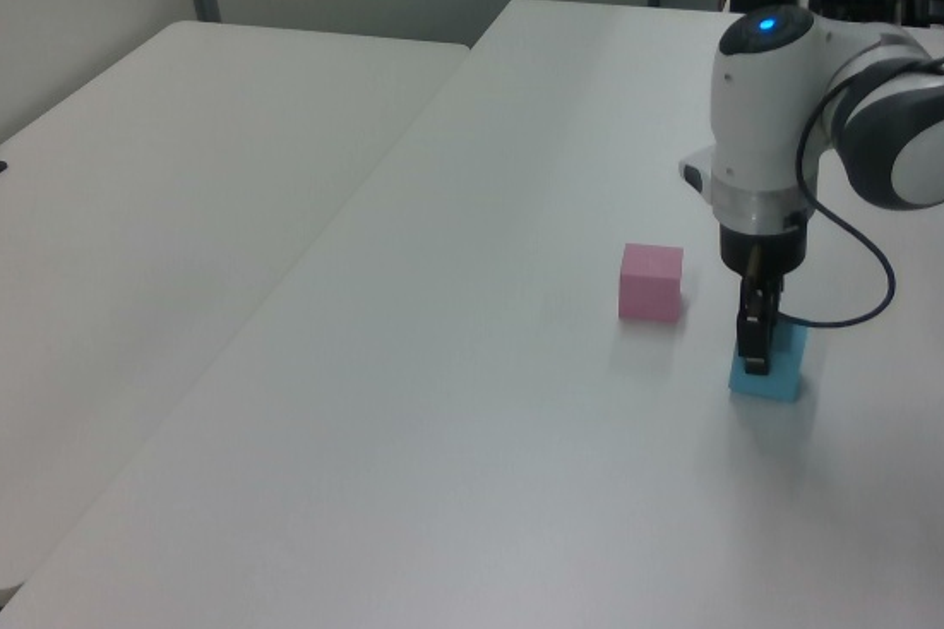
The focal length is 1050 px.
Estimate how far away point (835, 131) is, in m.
0.817
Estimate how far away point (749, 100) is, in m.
0.813
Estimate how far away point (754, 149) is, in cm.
84.0
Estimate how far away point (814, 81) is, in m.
0.812
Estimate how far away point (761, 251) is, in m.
0.912
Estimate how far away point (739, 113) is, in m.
0.825
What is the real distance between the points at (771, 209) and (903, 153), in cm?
14.0
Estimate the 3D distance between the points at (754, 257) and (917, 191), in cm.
17.9
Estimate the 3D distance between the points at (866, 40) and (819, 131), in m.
0.080
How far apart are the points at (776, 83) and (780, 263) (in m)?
0.184
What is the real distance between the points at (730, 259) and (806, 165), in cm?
11.8
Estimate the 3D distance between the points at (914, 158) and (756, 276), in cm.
21.0
